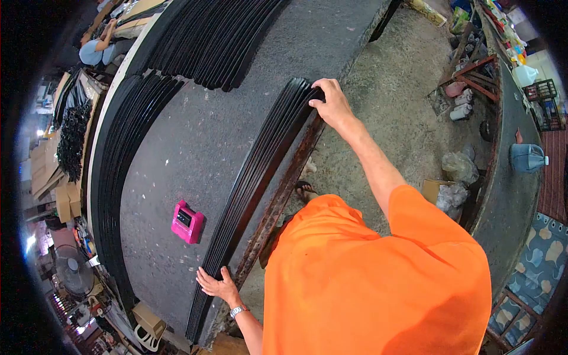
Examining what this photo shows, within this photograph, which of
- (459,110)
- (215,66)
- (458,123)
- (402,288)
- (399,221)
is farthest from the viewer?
(458,123)

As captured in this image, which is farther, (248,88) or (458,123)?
(458,123)

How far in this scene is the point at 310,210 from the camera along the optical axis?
0.517m

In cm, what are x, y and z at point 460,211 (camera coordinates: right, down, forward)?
(129.5, 23.4, 104.1)

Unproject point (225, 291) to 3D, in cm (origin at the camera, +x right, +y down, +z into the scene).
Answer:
(-23.7, 34.3, 46.5)

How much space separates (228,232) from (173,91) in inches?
20.22

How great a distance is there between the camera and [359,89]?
1189 mm

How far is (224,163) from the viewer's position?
1.541 feet

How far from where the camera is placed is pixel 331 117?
0.372m

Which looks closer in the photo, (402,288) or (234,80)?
(402,288)

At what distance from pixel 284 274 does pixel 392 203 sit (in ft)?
0.818

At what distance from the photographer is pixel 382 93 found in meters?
1.183

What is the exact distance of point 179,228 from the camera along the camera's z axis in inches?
18.17

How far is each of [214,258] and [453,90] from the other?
1.996 meters

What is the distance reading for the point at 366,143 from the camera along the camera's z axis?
356mm

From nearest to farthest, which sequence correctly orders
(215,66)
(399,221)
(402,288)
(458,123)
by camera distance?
(402,288) → (399,221) → (215,66) → (458,123)

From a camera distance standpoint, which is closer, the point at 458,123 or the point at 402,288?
the point at 402,288

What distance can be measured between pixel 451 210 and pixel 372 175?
128.0 cm

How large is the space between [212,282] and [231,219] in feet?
0.784

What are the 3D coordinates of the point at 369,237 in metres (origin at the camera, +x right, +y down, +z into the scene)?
(0.146, 0.117, 0.359)

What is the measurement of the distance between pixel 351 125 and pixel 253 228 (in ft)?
1.204

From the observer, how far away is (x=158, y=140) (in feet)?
1.564

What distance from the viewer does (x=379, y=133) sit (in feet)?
3.990
